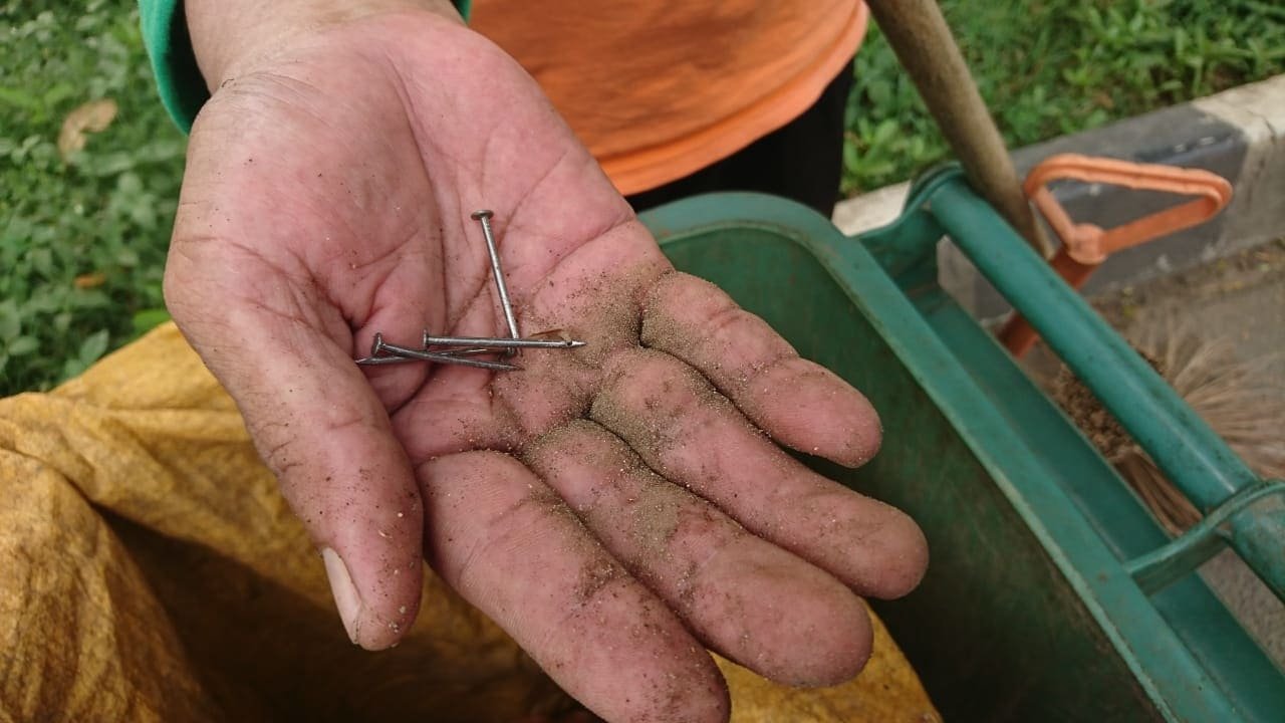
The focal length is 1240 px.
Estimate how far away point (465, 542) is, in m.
0.257
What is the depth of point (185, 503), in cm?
32.5
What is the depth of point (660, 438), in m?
0.278
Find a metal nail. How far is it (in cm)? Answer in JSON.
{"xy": [500, 342], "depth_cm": 29.8}
